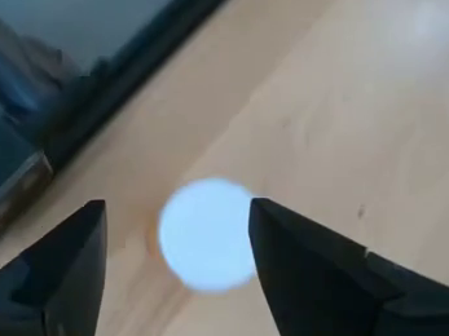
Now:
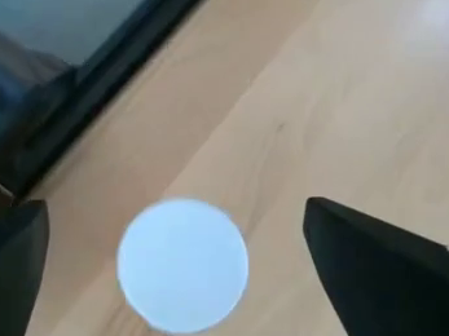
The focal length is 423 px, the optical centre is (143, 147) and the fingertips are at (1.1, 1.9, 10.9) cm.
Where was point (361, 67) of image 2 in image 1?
[355, 77]
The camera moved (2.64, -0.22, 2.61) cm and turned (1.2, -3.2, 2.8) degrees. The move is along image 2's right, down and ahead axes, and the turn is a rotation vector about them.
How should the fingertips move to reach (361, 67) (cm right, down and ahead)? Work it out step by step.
Match in image 1: (355, 77)
Lens distortion: small
Corrected for the turn = (355, 77) rotated by (-1.2, 3.2, -2.8) degrees = (381, 73)
Parallax in x = 381 - 361 = 20 px
Pixels from centre = 381 - 143 = 238 px
Depth = (focal length * move right - pixels from centre * move ahead) / parallax = (423 * 2.64 - 238 * 2.61) / 20 = (1116.72 - 621.18) / 20 = 495.54 / 20 = 24.8 cm
Right of the camera = (x - centre x) * depth / focal length = (361 - 143) * 24.8 / 423 = 12.8 cm
Down from the camera = (y - centre y) * depth / focal length = (67 - 147) * 24.8 / 423 = -4.7 cm
Offset = (right, down, depth) - fingertips = (12.8, -4.7, 24.8) - (1.1, 1.9, 10.9) = (11.7, -6.6, 13.9) cm
Is that point where the fingertips would close? no
